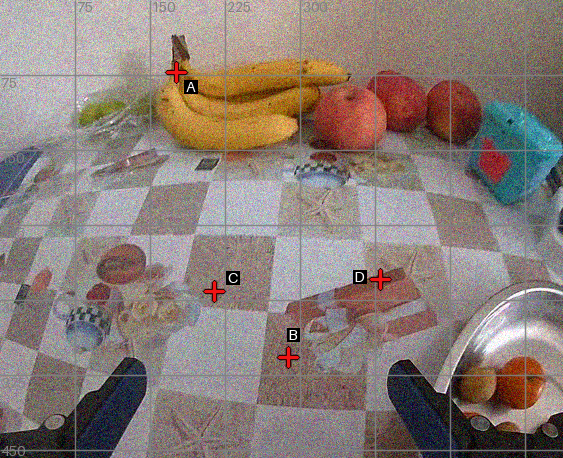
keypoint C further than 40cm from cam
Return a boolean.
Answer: false
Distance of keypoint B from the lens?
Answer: roughly 16.8cm
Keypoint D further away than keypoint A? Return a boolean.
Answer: false
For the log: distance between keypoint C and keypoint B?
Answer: roughly 7.1cm
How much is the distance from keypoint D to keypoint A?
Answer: roughly 31.7cm
